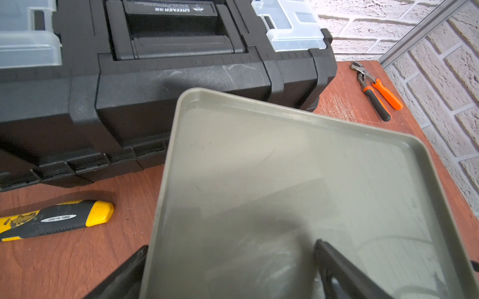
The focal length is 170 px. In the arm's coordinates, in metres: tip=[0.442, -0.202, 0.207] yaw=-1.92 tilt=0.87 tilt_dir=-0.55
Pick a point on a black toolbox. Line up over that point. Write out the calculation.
Black toolbox: at (155, 77)
Where the gripper would land: (236, 248)
Error right in the image ≈ -0.066 m
Error up in the image ≈ 0.121 m
Image right, in the arm's axes = (cos(yaw), sin(yaw)) = (cos(-1.92), sin(-1.92)) = (-0.342, -0.940)
Image up, in the arm's axes = (-sin(yaw), cos(yaw)) = (0.940, -0.342)
Move = error right × image right + error up × image up = -0.066 × (-0.342, -0.940) + 0.121 × (0.940, -0.342) = (0.136, 0.021) m
Target = tip + move = (0.442, -0.202) + (0.136, 0.021) = (0.578, -0.181) m
Distance to move = √(0.136² + 0.021²) = 0.138 m
Already lined up (within 0.02 m)? 0.138 ≥ 0.02, so no
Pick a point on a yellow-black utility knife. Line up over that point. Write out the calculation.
Yellow-black utility knife: at (51, 219)
Where the gripper would land: (236, 248)
Error right in the image ≈ -0.206 m
Error up in the image ≈ 0.016 m
Image right, in the arm's axes = (cos(yaw), sin(yaw)) = (cos(-1.92), sin(-1.92)) = (-0.342, -0.940)
Image up, in the arm's axes = (-sin(yaw), cos(yaw)) = (0.940, -0.342)
Move = error right × image right + error up × image up = -0.206 × (-0.342, -0.940) + 0.016 × (0.940, -0.342) = (0.085, 0.188) m
Target = tip + move = (0.442, -0.202) + (0.085, 0.188) = (0.527, -0.014) m
Distance to move = √(0.085² + 0.188²) = 0.206 m
Already lined up (within 0.02 m)? 0.206 ≥ 0.02, so no
